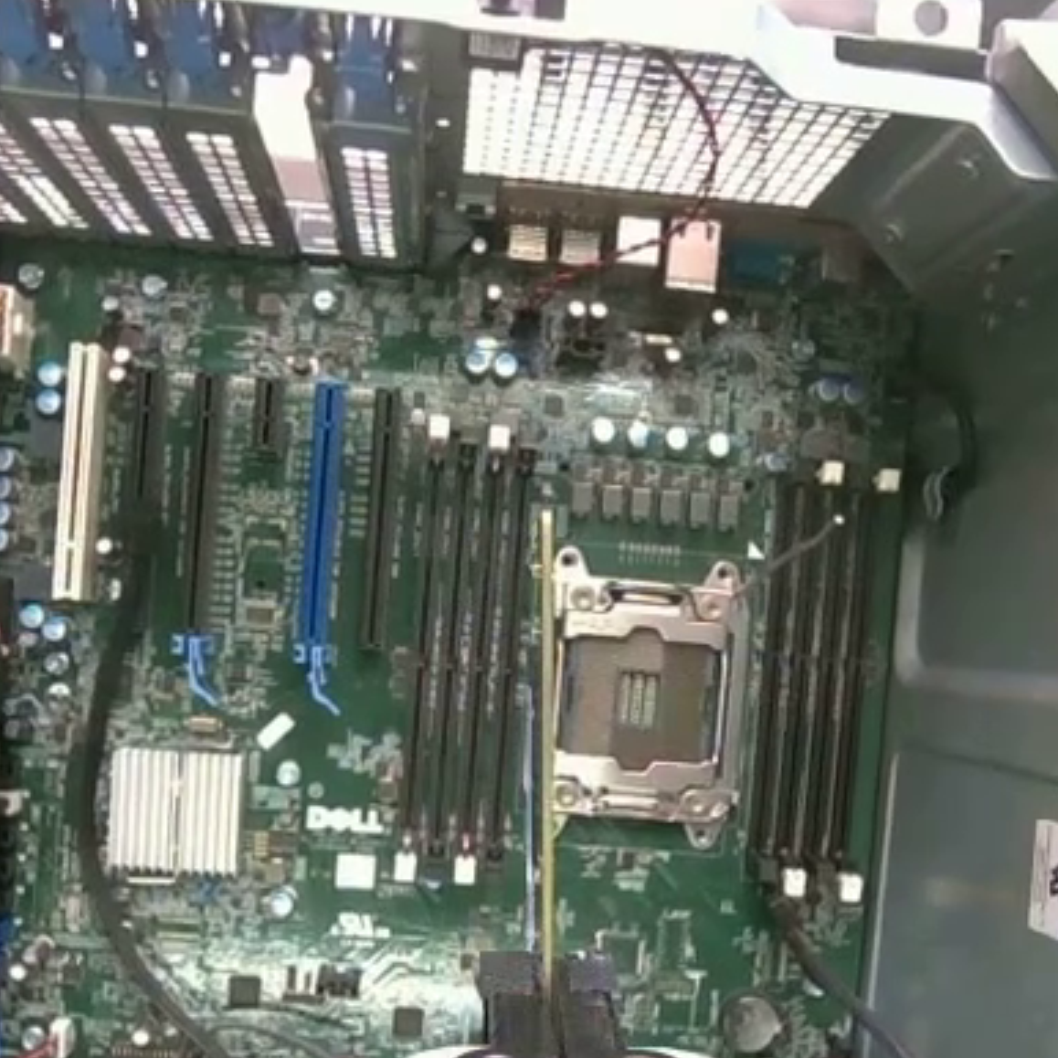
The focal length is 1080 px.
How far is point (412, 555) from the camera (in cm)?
38.0
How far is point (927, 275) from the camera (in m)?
0.327
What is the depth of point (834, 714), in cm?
38.9
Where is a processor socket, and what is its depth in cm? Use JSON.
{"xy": [650, 686], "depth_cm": 38.4}
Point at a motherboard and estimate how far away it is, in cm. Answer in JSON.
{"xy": [511, 670], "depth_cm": 38.1}
